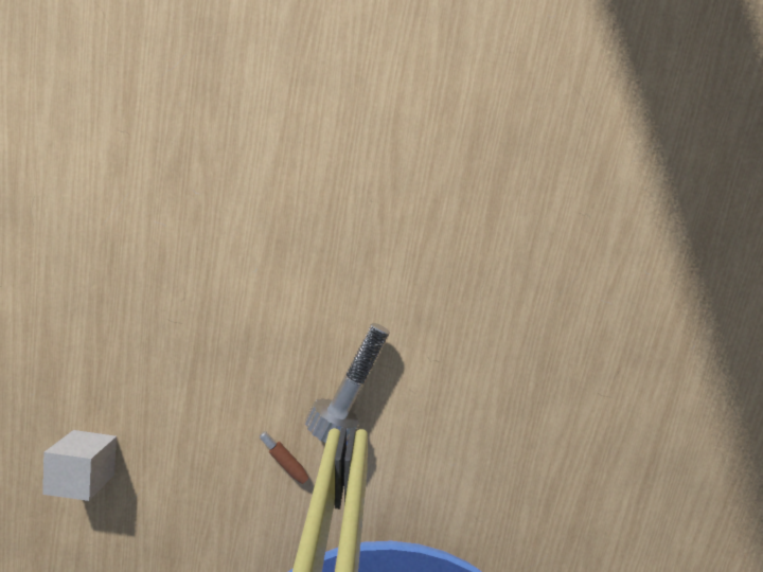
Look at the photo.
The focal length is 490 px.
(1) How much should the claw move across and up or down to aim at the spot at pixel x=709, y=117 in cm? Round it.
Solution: Right: 18 cm; up: 11 cm
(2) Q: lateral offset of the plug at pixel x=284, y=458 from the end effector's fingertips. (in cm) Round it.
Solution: Left: 5 cm
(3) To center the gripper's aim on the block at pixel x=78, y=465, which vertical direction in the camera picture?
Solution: Down
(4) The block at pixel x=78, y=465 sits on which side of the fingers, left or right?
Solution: Left
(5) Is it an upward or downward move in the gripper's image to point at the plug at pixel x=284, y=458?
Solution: Down
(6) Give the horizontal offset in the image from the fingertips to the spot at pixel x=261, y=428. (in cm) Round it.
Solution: Left: 7 cm
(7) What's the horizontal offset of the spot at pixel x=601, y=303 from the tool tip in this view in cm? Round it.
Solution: Right: 13 cm
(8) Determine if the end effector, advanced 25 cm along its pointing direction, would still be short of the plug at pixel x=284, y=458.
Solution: No
